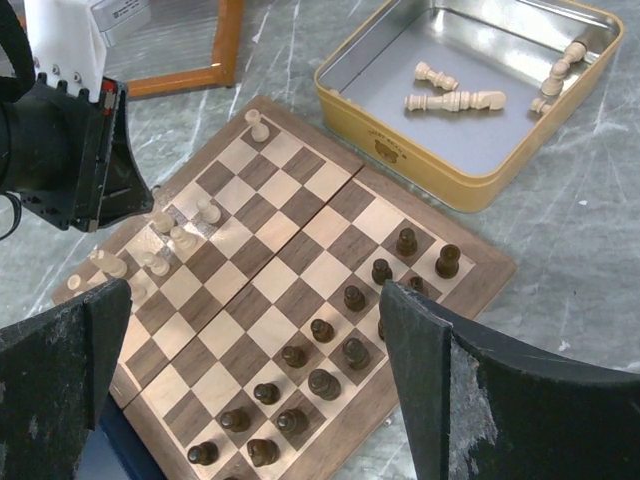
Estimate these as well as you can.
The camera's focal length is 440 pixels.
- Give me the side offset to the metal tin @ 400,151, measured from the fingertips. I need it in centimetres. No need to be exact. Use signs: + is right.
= 11
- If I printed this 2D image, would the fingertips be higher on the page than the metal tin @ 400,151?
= nope
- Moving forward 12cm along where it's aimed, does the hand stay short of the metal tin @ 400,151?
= yep
